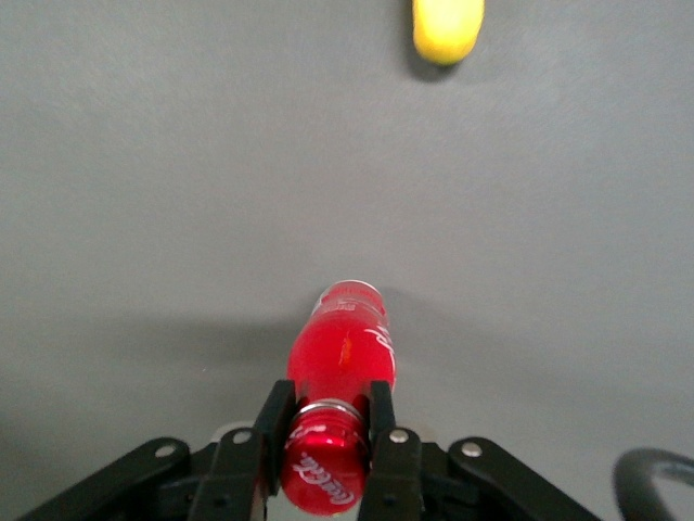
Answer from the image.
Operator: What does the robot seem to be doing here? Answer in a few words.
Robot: Grasping a drink container
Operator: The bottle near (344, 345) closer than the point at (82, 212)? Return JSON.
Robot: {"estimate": true}
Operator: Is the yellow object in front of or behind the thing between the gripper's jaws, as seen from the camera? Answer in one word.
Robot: Behind
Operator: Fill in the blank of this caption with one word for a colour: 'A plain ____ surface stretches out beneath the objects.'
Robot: Gray
